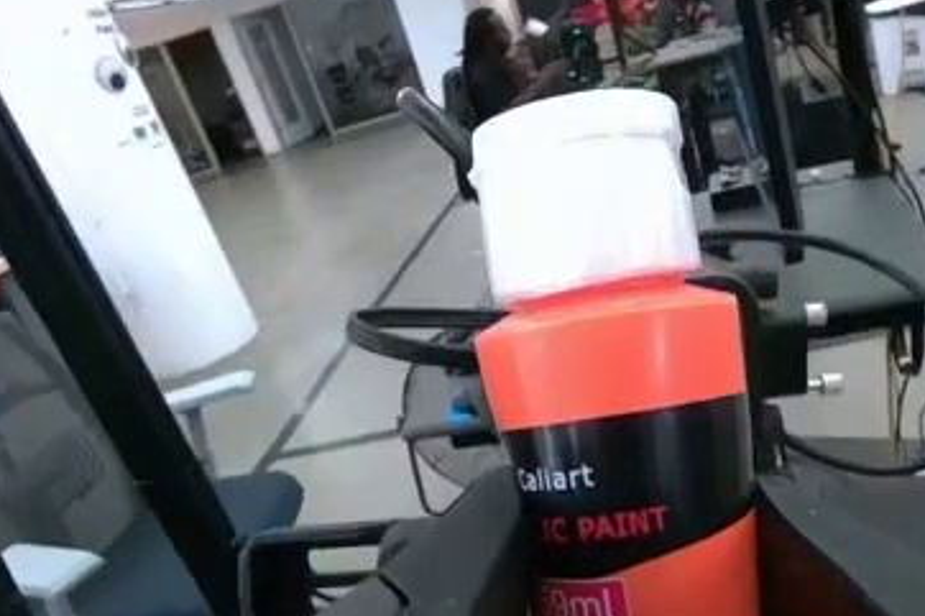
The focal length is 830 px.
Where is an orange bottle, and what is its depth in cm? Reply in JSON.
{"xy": [609, 359], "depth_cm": 9.1}
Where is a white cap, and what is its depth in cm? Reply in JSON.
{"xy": [576, 157], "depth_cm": 9.5}
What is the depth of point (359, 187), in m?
6.483
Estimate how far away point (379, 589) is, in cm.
7.3
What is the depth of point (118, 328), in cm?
54.3
